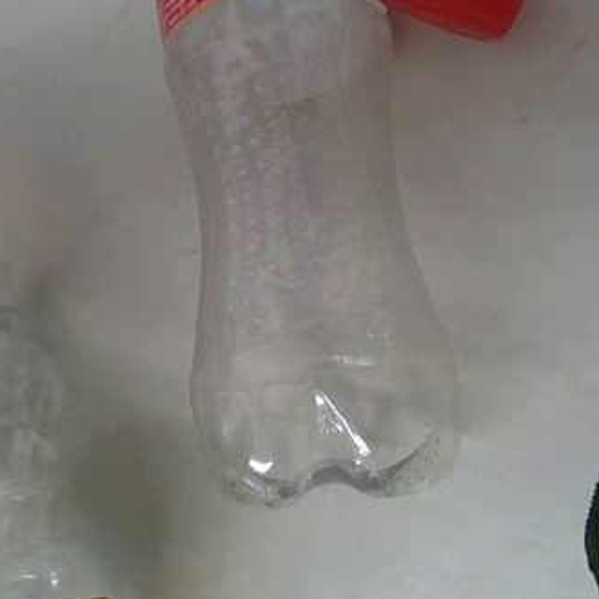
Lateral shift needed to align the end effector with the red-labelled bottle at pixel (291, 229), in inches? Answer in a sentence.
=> The off-center distance of the red-labelled bottle at pixel (291, 229) from the gripper centerline is 0.4 in right.
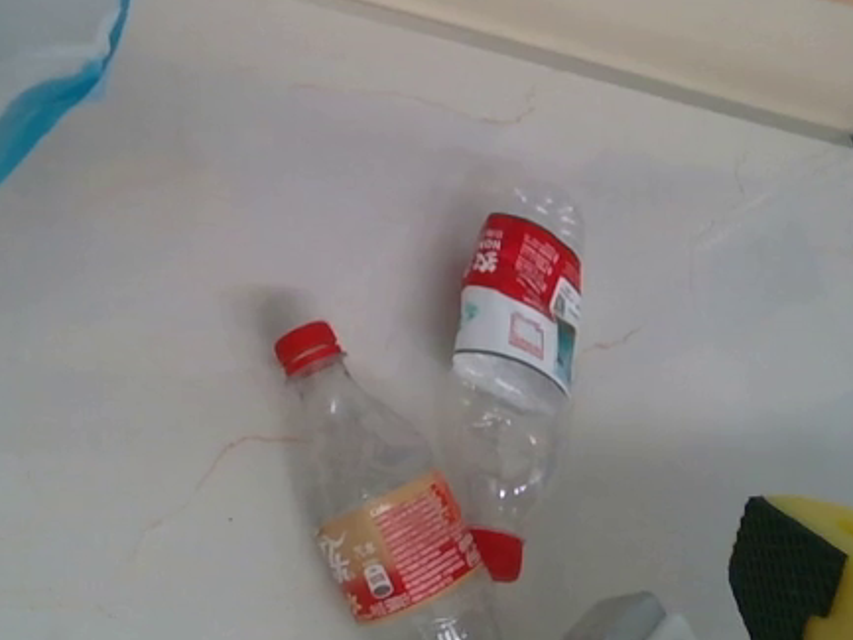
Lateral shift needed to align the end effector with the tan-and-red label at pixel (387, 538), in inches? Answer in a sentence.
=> The off-center distance of the tan-and-red label at pixel (387, 538) from the gripper centerline is 0.7 in right.
